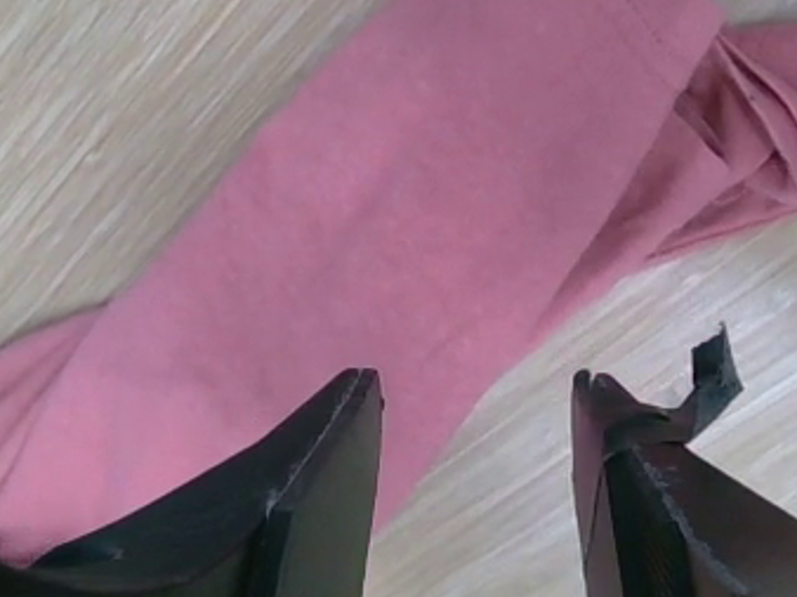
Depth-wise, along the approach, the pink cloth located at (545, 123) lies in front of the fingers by 97 mm.
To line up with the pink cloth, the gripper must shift right.
